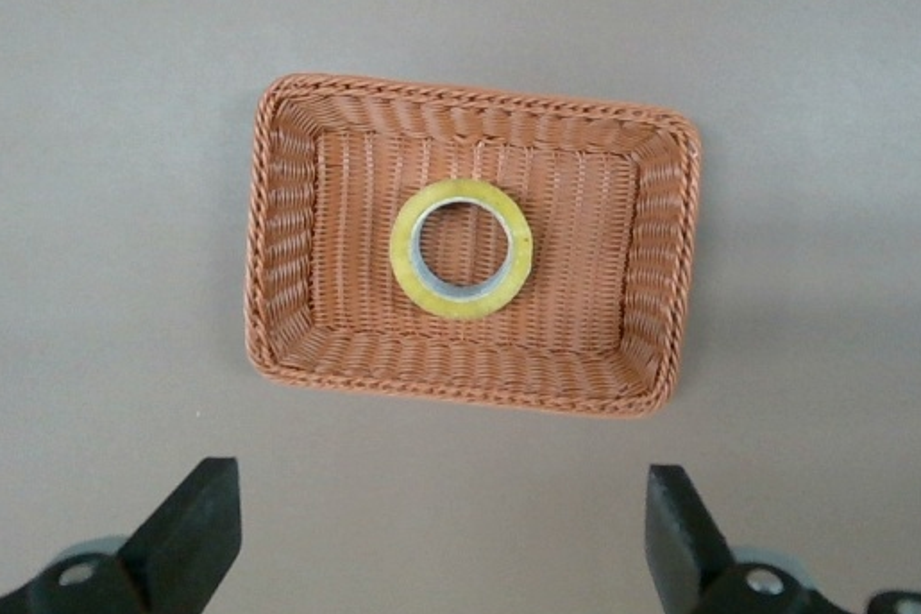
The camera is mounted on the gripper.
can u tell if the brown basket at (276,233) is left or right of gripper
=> left
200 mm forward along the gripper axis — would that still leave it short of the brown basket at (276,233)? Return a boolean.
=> true
